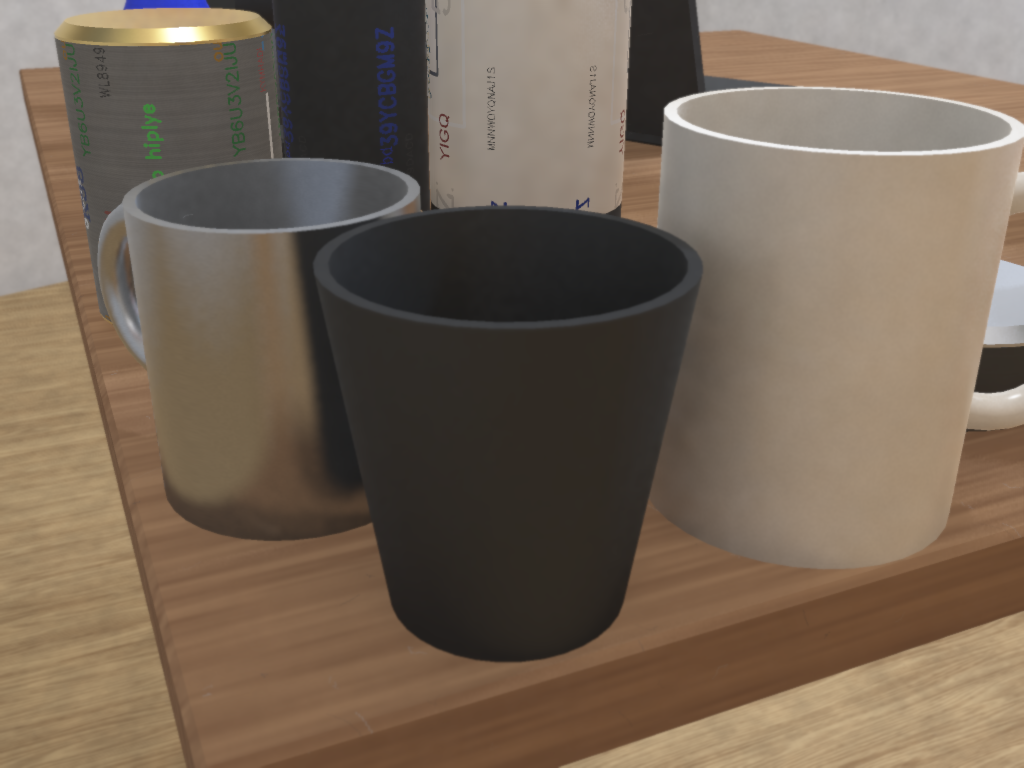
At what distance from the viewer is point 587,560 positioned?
226mm

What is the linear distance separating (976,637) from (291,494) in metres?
1.711

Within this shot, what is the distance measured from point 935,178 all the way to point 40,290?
10.888 ft

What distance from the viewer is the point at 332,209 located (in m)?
0.314

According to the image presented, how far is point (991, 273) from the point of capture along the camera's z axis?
0.828 feet

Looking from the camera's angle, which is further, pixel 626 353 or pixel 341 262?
pixel 341 262

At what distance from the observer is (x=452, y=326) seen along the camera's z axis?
19.1 centimetres

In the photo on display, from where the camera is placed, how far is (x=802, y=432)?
25.4cm

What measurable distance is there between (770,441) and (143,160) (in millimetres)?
234

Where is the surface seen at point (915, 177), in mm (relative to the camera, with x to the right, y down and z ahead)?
(85, -43, 228)

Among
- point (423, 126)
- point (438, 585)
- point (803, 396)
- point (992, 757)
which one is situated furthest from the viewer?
point (992, 757)

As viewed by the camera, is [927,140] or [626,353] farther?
[927,140]

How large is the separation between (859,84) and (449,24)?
2.110 ft

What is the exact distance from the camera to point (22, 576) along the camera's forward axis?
1.877 meters

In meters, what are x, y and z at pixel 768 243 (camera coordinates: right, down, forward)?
(0.057, -0.031, 0.240)

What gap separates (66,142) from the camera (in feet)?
2.308

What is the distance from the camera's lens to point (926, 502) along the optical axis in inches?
10.59

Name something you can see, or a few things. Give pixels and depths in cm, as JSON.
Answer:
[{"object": "cup", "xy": [507, 411], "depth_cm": 19.9}]
